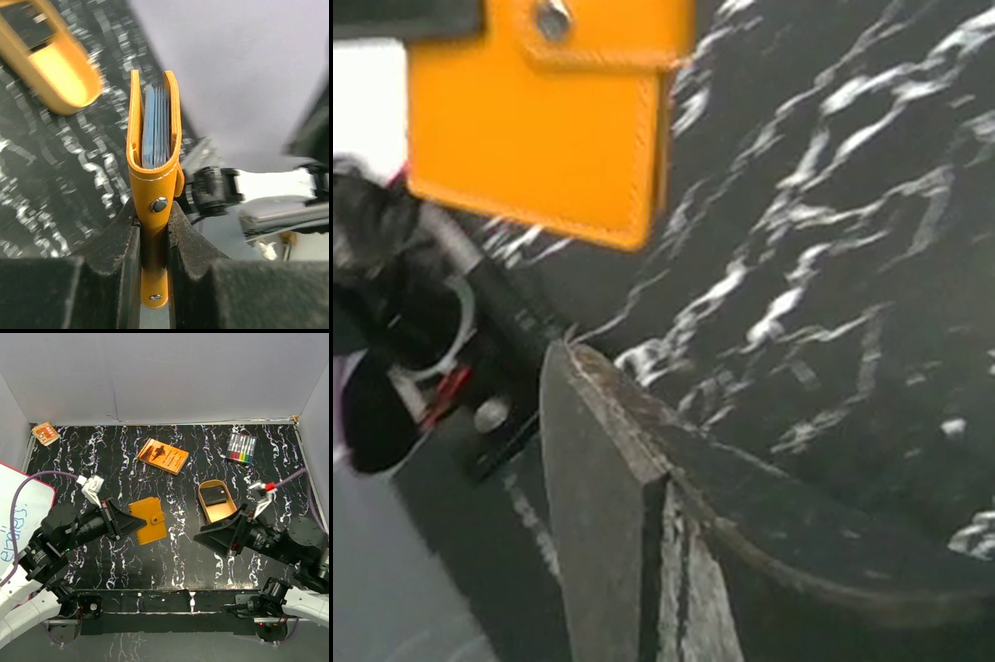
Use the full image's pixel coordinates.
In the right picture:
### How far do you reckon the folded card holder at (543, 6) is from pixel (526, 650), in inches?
14.2

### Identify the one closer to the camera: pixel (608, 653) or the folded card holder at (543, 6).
pixel (608, 653)

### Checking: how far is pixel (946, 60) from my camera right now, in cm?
53.1

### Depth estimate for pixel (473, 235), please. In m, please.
0.670

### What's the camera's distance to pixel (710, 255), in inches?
22.0

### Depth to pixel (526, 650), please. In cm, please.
52.0

